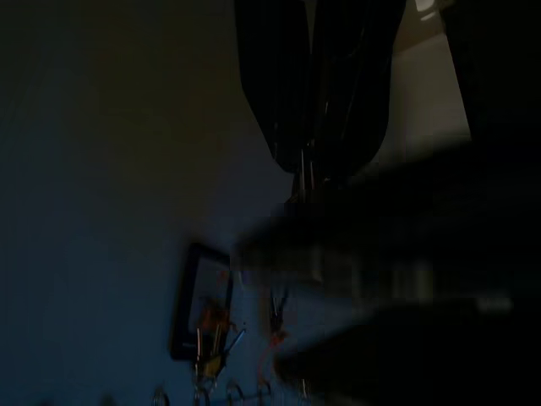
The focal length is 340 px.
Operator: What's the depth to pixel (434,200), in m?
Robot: It's roughly 0.070 m from the lens.
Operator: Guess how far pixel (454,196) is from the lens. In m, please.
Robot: It's 0.068 m away.
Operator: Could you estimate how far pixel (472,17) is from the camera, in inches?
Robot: Roughly 31.7 in from the viewpoint.
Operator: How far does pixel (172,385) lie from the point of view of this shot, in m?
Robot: The camera is 0.282 m from pixel (172,385).
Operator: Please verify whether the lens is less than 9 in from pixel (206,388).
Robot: No.
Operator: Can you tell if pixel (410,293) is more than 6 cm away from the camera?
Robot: Yes.
